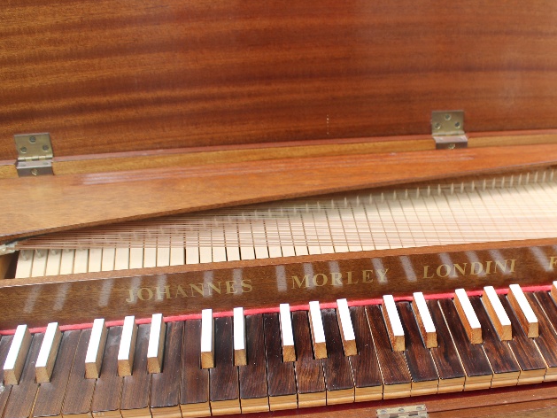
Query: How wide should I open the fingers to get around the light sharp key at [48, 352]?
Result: 0.5 in
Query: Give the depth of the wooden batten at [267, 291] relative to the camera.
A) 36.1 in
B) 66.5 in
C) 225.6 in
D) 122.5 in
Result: A)
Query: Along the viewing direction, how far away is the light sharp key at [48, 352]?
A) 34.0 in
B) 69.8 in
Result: A)
